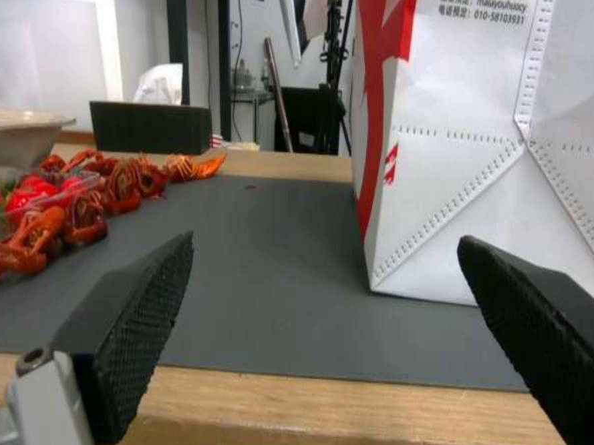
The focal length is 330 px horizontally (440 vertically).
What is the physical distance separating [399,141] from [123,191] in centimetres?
33.7

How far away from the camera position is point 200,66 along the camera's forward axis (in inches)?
42.39

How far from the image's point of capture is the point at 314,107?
8.751 ft

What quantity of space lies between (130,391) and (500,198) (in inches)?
9.27

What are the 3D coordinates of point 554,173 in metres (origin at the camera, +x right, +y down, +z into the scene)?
(0.173, -0.025, 0.215)

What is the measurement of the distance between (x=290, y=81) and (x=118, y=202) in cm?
254.1

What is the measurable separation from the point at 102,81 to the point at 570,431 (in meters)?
0.893

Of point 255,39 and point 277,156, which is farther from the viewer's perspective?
point 255,39

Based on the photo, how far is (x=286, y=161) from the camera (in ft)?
2.297

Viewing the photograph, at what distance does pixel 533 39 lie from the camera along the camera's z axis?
0.201m

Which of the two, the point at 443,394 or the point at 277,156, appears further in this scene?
the point at 277,156

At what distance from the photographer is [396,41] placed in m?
0.216

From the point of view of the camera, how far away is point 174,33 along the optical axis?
882 mm

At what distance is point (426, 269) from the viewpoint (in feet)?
0.776

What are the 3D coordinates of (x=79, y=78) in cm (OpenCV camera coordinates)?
(-50.0, -25.0, 74.4)

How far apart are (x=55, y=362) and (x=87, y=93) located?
85.2 cm

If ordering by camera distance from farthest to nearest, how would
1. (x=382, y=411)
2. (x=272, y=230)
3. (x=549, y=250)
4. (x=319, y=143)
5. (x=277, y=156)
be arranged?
(x=319, y=143) > (x=277, y=156) > (x=272, y=230) > (x=549, y=250) > (x=382, y=411)

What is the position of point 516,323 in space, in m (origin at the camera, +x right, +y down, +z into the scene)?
(0.063, 0.022, 0.091)

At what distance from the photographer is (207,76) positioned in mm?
1165

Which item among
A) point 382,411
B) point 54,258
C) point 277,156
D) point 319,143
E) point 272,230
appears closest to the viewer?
point 382,411

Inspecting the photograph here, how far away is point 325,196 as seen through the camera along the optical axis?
0.475m

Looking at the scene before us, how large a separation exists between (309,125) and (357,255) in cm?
249.5
